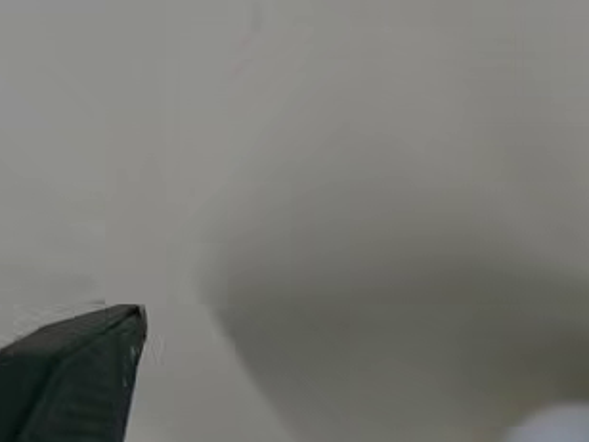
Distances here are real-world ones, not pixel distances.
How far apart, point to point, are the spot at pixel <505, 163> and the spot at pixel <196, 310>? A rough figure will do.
Roughly 49 millimeters
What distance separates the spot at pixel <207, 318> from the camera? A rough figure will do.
Roughly 111 millimeters
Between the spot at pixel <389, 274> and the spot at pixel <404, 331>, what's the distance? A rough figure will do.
Roughly 8 millimeters
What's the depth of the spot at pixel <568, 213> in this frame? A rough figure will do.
Roughly 101 millimeters
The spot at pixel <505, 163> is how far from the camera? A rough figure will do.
Roughly 104 millimeters
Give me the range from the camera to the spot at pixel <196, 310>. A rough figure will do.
Roughly 112 millimeters
